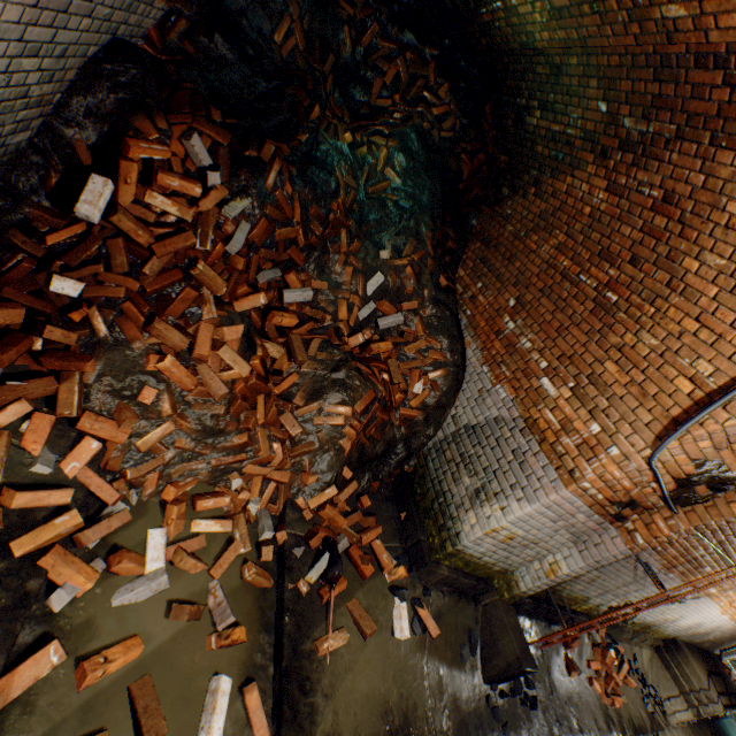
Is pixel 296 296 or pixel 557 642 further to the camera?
pixel 557 642

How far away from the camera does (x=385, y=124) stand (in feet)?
16.2

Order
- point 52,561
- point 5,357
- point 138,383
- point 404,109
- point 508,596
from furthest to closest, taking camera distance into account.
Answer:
1. point 404,109
2. point 508,596
3. point 138,383
4. point 5,357
5. point 52,561

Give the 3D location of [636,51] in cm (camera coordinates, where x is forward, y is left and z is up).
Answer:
(293, -213, 252)

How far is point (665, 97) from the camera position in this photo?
113 inches

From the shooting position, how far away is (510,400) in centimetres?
419

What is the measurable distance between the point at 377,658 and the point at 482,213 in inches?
241

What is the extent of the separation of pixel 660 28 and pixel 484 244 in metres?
3.33

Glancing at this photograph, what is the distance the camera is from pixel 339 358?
3949 mm

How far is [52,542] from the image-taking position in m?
2.16

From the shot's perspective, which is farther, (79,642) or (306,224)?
(306,224)

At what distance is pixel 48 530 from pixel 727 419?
4473 mm

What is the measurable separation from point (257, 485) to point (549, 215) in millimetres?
4631

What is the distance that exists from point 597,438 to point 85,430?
13.6 ft

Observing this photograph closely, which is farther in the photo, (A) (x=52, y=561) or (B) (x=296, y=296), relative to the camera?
(B) (x=296, y=296)

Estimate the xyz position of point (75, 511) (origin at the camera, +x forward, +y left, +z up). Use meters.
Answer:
(2.22, 1.77, -0.86)

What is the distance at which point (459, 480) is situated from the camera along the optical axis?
416 cm

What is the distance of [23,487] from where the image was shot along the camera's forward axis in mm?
2131

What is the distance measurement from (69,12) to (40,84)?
482 mm

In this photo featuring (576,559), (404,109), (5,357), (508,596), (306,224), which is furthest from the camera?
(404,109)

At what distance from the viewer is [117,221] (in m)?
2.56

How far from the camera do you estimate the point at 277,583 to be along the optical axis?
3.20 meters

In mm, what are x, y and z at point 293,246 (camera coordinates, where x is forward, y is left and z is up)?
(3910, 788, 1289)
